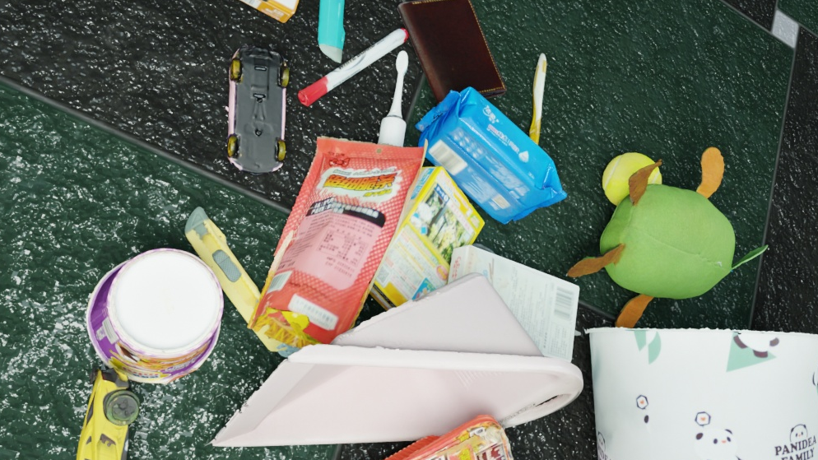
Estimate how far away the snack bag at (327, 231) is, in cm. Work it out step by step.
Edge pixels: (372, 144), (293, 350)
Real size parallel to the image plane ≈ 19.9 cm
Size in the image = √((372 - 293)² + (350 - 144)²) = 221 px
Focal length ≈ 760 px
Depth = focal length · real size / size in the image = 760 · 19.9 / 221 = 68.4 cm
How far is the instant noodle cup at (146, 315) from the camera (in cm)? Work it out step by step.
Edge pixels: (86, 314), (222, 314)
Real size parallel to the image plane ≈ 11.1 cm
Size in the image = 222 - 86 = 136 px
Depth = focal length · real size / size in the image = 760 · 11.1 / 136 = 62.0 cm
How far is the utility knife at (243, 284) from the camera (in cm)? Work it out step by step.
Edge pixels: (190, 213), (285, 356)
Real size parallel to the image plane ≈ 15.6 cm
Size in the image = √((285 - 190)² + (356 - 213)²) = 172 px
Depth = focal length · real size / size in the image = 760 · 15.6 / 172 = 68.9 cm
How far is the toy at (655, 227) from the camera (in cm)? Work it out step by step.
Edge pixels: (716, 148), (616, 326)
Real size parallel to the image plane ≈ 22.4 cm
Size in the image = √((716 - 616)² + (326 - 148)²) = 204 px
Depth = focal length · real size / size in the image = 760 · 22.4 / 204 = 83.5 cm
